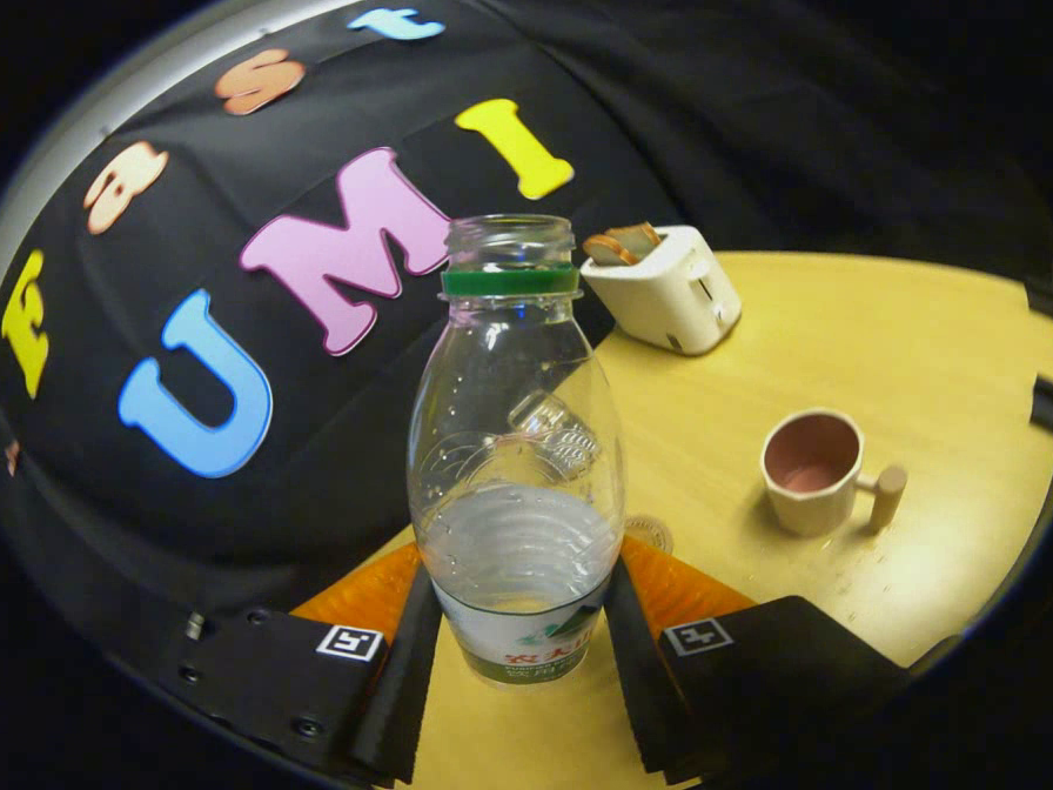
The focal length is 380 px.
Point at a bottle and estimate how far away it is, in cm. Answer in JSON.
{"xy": [512, 453], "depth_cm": 8.3}
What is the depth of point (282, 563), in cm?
59.5
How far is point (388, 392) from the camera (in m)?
0.649
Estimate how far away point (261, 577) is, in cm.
57.5
